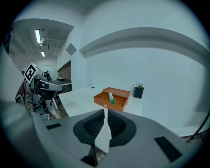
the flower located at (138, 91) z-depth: 48.7 cm
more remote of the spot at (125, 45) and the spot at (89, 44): the spot at (89, 44)
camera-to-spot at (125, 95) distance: 41.2 cm
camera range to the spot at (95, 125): 6.9 cm
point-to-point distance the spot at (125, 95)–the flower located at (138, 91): 20.7 cm
